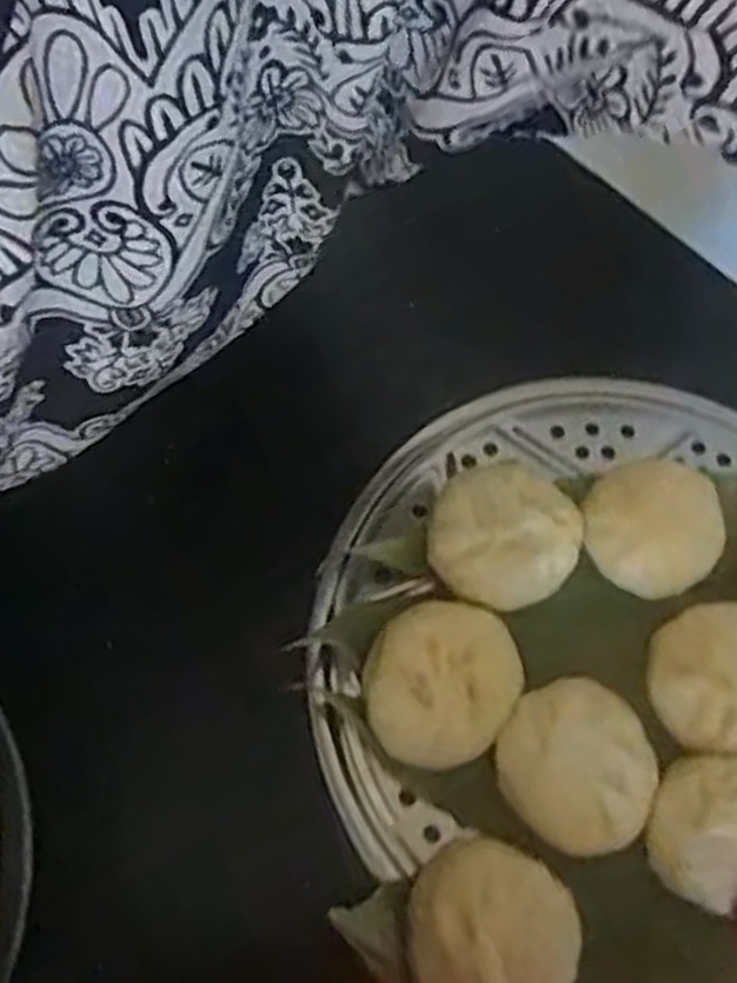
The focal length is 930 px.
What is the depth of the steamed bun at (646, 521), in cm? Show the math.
Edges: (584, 529), (725, 529)
Real size: about 7.2 cm
Size in the image = 725 - 584 = 141 px
Distance = focal length * real size / size in the image = 930 * 7.2 / 141 = 47.5 cm
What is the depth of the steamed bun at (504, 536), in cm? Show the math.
Edges: (426, 536), (583, 536)
Real size: about 7.8 cm
Size in the image = 583 - 426 = 157 px
Distance = focal length * real size / size in the image = 930 * 7.8 / 157 = 46.2 cm
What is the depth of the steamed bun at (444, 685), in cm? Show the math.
Edges: (443, 599), (443, 771)
Real size: about 8.1 cm
Size in the image = 771 - 599 = 172 px
Distance = focal length * real size / size in the image = 930 * 8.1 / 172 = 43.8 cm
